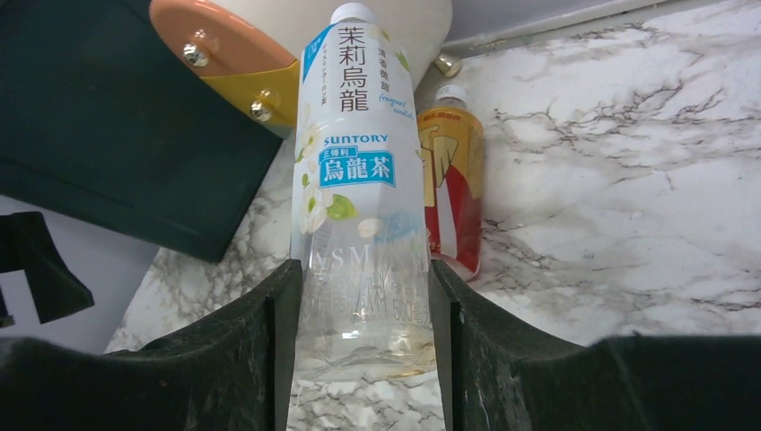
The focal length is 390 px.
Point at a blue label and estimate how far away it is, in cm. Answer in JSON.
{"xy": [350, 166], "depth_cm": 15.5}
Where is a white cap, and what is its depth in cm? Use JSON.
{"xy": [452, 92], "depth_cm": 40.0}
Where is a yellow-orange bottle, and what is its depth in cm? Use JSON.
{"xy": [450, 127], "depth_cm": 32.4}
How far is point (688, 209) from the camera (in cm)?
24.4
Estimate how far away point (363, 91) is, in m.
0.173
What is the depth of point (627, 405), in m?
0.033
